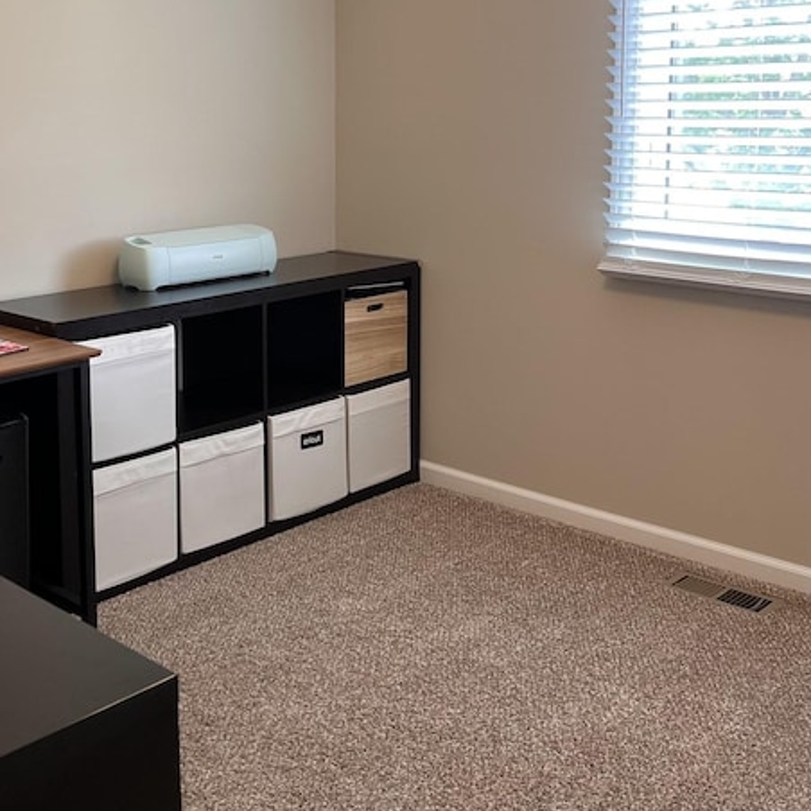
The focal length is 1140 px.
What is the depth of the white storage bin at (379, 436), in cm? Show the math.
Edge pixels: (378, 387), (380, 486)
Physical span: about 33.8 cm
Span in pixels = sqrt((380 - 378)^2 + (486 - 387)^2) = 99 px
Depth = focal length * physical span / span in pixels = 1140 * 33.8 / 99 = 389.2 cm
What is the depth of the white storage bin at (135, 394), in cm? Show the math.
Edge pixels: (129, 333), (129, 456)
Physical span: about 34.5 cm
Span in pixels = 456 - 333 = 123 px
Depth = focal length * physical span / span in pixels = 1140 * 34.5 / 123 = 319.8 cm
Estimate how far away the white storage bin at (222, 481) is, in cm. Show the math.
Edge pixels: (261, 422), (182, 555)
Physical span: about 46.5 cm
Span in pixels = sqrt((261 - 182)^2 + (555 - 422)^2) = 155 px
Depth = focal length * physical span / span in pixels = 1140 * 46.5 / 155 = 342.0 cm
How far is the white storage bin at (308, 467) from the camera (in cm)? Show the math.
Edge pixels: (305, 407), (308, 515)
Physical span: about 34.8 cm
Span in pixels = sqrt((308 - 305)^2 + (515 - 407)^2) = 108 px
Depth = focal length * physical span / span in pixels = 1140 * 34.8 / 108 = 367.3 cm
